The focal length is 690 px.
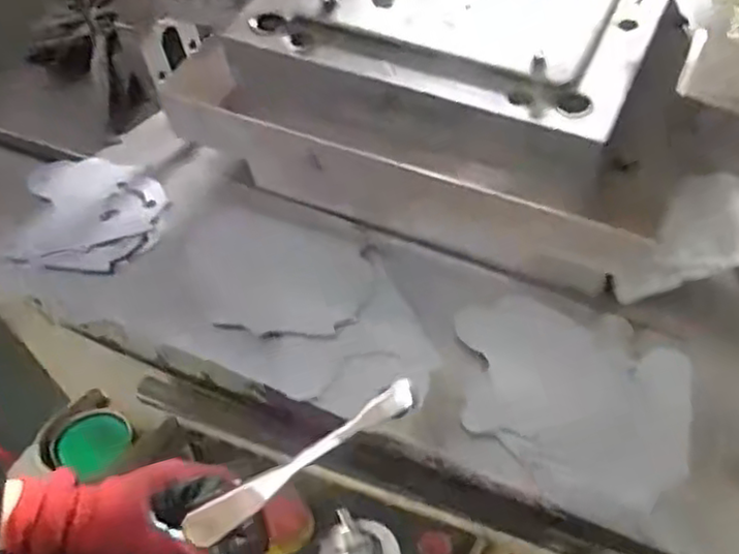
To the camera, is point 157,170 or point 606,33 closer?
point 606,33

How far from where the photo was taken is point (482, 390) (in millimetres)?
604

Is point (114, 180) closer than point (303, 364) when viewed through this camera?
No

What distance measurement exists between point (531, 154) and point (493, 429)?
227mm

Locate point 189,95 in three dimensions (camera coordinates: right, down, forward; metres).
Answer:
(-0.158, -0.159, 0.679)

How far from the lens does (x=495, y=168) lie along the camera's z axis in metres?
0.563

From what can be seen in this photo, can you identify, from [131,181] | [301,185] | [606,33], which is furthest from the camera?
[131,181]

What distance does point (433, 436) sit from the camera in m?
0.607

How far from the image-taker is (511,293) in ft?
2.139

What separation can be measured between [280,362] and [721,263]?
0.391m

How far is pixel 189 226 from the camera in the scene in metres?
0.759

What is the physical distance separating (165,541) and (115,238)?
39.7 centimetres

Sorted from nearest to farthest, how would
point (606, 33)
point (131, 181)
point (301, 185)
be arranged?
point (606, 33), point (301, 185), point (131, 181)

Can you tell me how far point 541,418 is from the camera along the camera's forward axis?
0.583 metres

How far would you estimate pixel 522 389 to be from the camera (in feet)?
1.983

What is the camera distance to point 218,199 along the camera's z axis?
0.793 meters

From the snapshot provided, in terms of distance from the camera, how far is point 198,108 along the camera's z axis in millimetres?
655

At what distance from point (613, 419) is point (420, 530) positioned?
0.671 ft

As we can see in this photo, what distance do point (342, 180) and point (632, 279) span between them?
0.275 meters

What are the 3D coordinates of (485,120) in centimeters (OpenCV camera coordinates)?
(8.9, -11.6, 53.9)

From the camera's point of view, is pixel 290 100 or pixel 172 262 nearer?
pixel 290 100

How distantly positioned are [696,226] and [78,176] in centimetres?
63.2

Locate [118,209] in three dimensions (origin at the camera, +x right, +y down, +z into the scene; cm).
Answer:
(-25.4, -6.4, 76.6)
